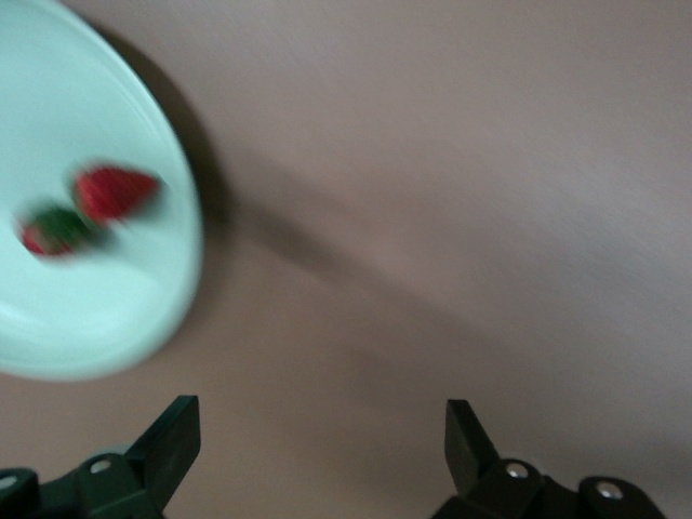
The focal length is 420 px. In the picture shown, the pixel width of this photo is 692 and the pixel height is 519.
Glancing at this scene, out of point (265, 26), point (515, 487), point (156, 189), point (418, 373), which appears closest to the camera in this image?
point (515, 487)

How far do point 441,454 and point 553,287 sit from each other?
134mm

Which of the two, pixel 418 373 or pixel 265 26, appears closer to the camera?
pixel 265 26

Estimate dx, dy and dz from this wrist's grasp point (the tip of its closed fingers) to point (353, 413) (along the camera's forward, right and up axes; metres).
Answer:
(0.106, 0.013, -0.034)

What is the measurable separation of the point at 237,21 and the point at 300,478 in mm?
283

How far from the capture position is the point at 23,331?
24.7 centimetres

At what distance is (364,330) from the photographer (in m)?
0.247

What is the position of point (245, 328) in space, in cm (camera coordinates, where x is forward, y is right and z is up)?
(25.1, -6.2, -3.8)

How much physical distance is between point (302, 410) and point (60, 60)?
23.2 centimetres

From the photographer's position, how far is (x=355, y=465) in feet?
0.939

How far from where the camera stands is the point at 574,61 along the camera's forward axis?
0.191 metres

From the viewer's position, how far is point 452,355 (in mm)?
251

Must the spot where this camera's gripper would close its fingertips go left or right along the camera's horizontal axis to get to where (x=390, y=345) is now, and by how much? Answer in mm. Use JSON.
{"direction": "right", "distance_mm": 35}

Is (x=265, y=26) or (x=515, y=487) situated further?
(x=265, y=26)

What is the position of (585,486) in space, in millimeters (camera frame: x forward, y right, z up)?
(98, 55, -52)

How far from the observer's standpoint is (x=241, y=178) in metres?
0.219

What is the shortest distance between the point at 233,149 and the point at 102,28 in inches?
3.15

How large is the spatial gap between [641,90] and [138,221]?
0.259 m

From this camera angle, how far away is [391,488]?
292 mm

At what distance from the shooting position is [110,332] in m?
0.243

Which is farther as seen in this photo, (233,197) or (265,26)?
(233,197)

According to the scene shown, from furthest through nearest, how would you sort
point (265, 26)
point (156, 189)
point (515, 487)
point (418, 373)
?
point (418, 373), point (156, 189), point (265, 26), point (515, 487)

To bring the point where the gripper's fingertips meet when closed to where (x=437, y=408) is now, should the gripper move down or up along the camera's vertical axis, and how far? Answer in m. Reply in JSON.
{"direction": "down", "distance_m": 0.029}

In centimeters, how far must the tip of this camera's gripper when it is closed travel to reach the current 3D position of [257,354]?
10.4

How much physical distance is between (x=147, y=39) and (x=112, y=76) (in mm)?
24

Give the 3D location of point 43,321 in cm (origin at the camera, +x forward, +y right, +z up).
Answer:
(24.8, -18.2, -3.4)

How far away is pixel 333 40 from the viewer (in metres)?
0.193
